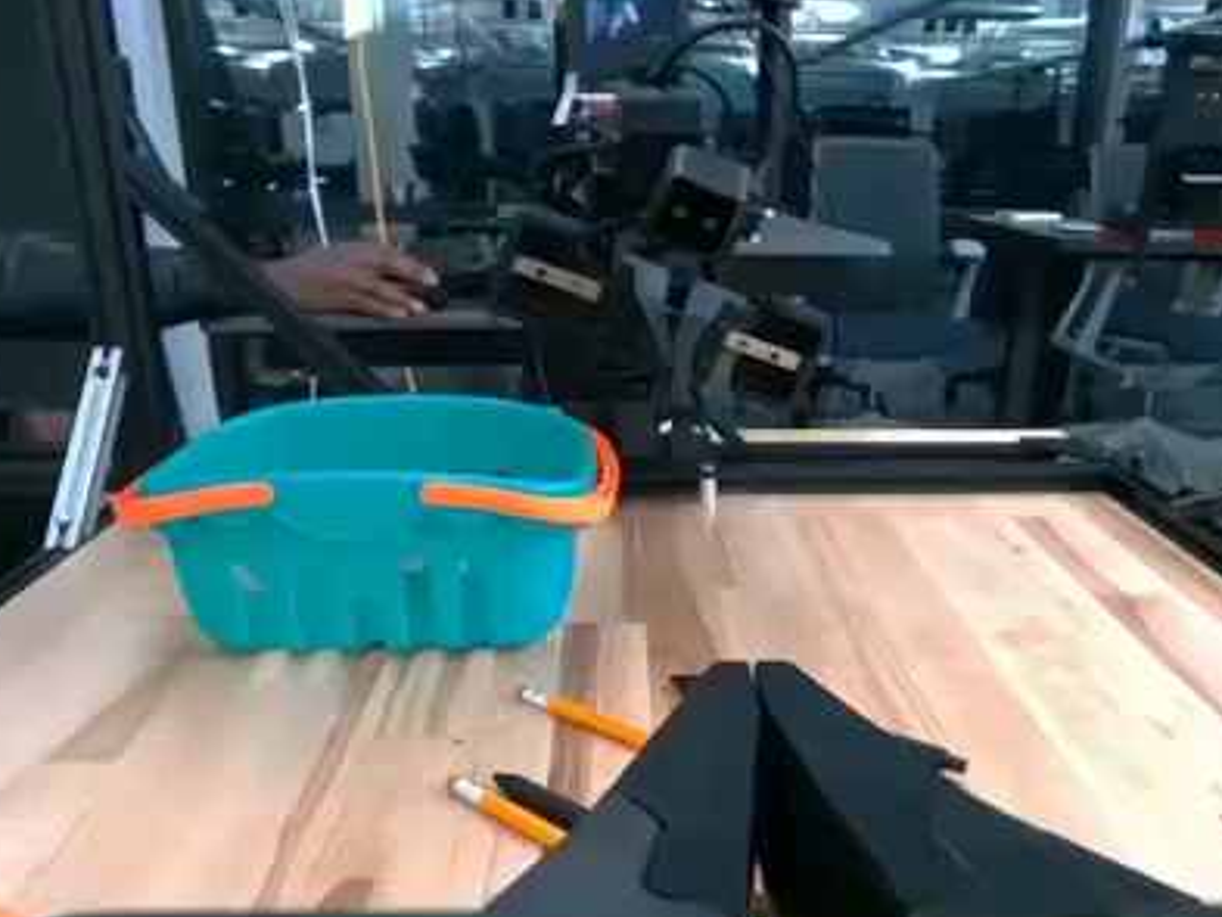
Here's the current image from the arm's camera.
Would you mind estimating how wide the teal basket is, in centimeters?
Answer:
about 21.3 cm
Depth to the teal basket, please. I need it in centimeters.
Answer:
about 46.0 cm
